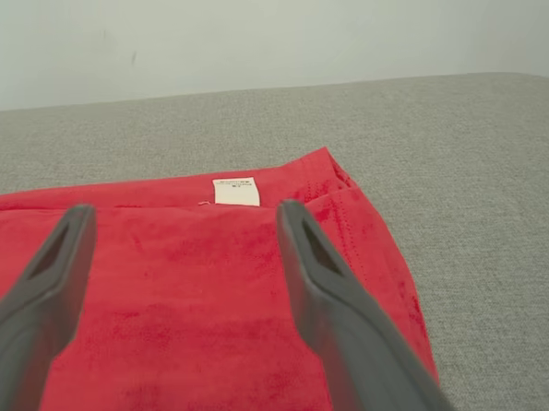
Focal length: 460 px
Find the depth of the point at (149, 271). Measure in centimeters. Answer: 22.4 cm.
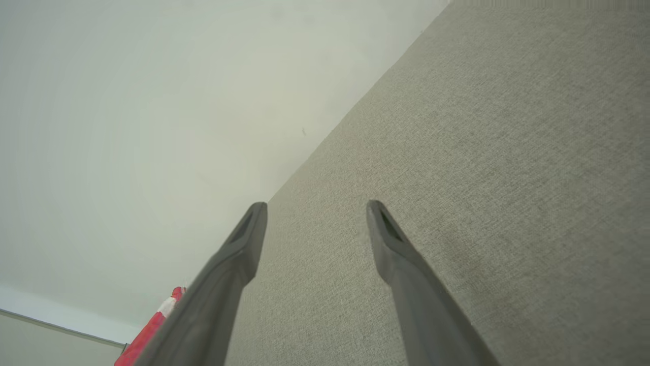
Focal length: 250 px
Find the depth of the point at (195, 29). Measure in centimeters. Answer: 49.2 cm.
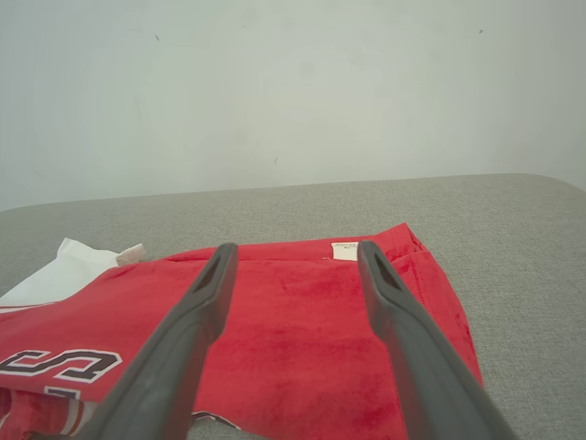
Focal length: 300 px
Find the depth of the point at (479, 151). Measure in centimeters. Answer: 60.5 cm.
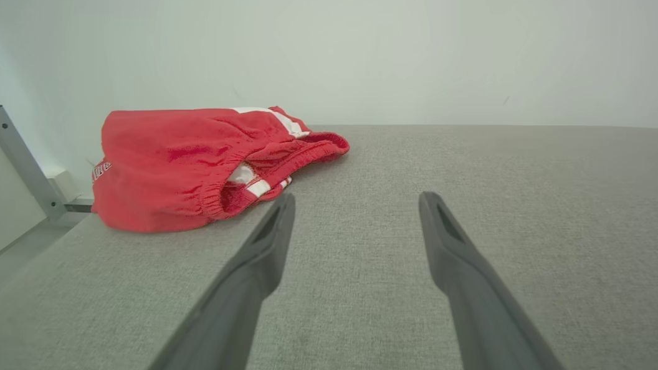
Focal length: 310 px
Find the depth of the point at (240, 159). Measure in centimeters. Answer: 31.6 cm.
